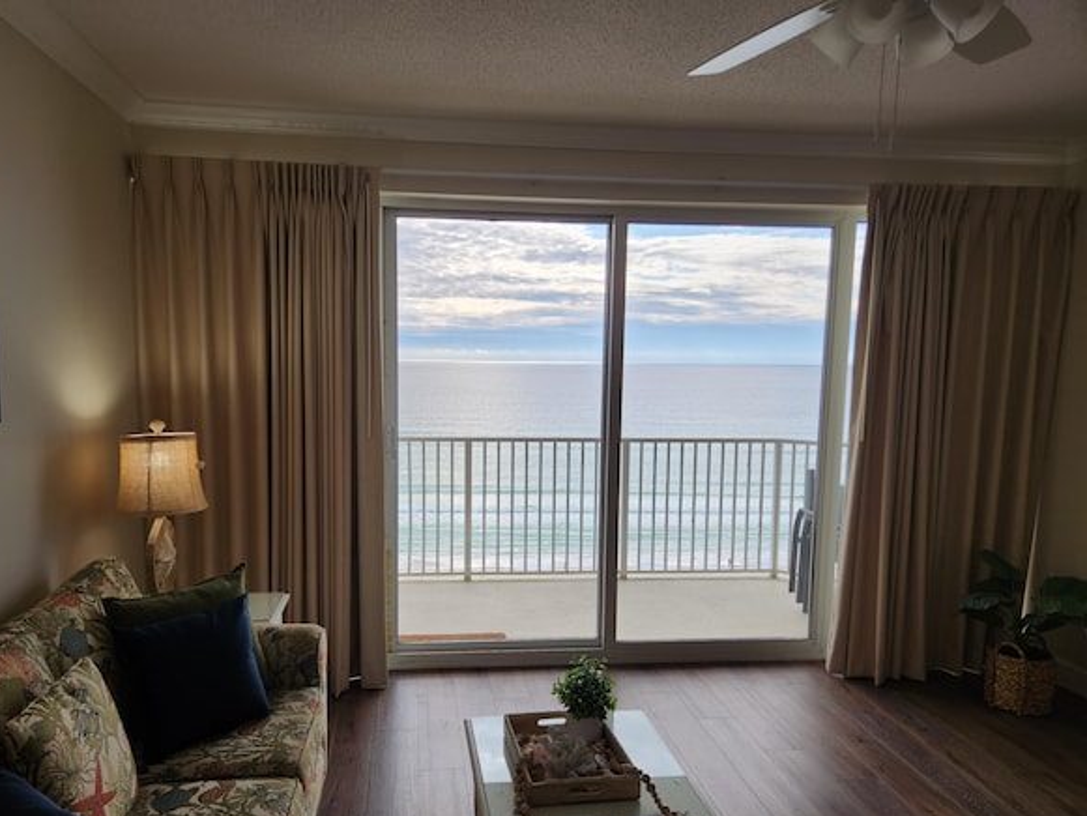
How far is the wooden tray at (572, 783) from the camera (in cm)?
196.0
